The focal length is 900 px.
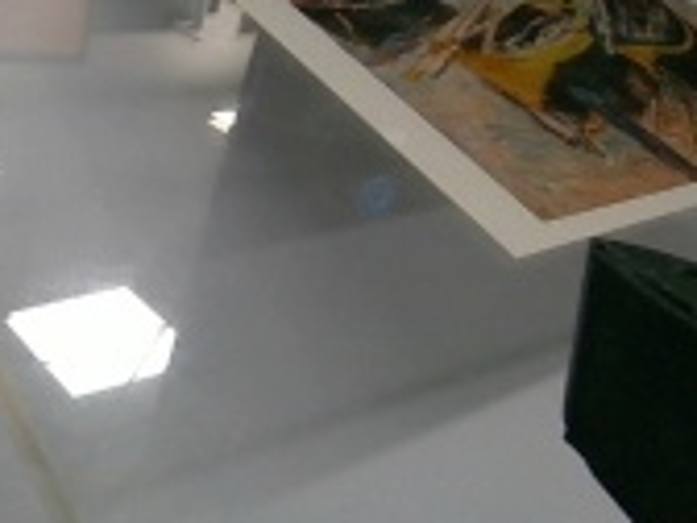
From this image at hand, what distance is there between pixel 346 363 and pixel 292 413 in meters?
0.02

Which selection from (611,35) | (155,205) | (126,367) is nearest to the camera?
(126,367)

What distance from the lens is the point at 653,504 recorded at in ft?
0.29

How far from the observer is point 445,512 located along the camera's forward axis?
177 millimetres

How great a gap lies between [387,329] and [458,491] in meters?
0.04

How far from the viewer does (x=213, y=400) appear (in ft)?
0.53

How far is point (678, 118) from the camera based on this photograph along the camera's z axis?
0.21 metres

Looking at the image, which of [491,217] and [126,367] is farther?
[126,367]

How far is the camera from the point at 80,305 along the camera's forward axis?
0.16m

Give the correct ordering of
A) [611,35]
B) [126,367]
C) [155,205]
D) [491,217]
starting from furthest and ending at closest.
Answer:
[611,35], [155,205], [126,367], [491,217]

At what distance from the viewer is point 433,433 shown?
0.19m

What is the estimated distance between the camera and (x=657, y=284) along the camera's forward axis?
0.09 m

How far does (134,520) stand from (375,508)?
0.05 m

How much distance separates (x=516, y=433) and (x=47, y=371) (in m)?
0.10

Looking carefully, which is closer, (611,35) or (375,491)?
(375,491)

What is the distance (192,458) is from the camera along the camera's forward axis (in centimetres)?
15.0

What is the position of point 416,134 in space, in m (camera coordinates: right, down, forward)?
(0.010, -0.021, 0.151)

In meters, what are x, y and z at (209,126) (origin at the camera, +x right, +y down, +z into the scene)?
(-0.032, -0.031, 0.205)

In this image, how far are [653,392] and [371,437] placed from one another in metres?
0.10

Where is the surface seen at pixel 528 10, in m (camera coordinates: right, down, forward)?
(0.041, -0.059, 0.225)

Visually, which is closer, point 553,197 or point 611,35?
point 553,197

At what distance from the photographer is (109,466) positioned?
0.452ft

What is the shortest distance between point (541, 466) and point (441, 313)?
3.8cm
